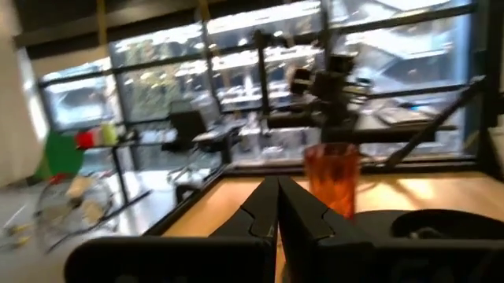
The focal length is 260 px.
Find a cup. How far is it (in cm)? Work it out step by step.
Pixel: (331, 158)
Endpoints: (308, 178), (356, 181)
Apparent size = √((356 - 308)² + (181 - 178)²) = 48 px
Actual size ≈ 8.0 cm
Distance = focal length × actual size / apparent size = 260 × 8.0 / 48 = 43.3 cm
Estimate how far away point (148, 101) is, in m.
3.774
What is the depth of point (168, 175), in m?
3.606
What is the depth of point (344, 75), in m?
0.572
